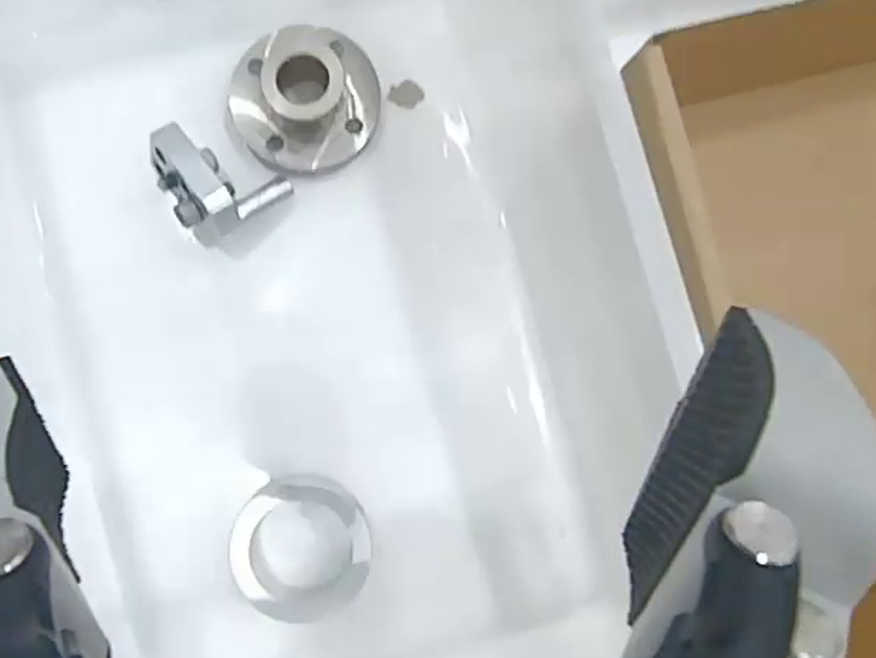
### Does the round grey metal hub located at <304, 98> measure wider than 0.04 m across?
Yes

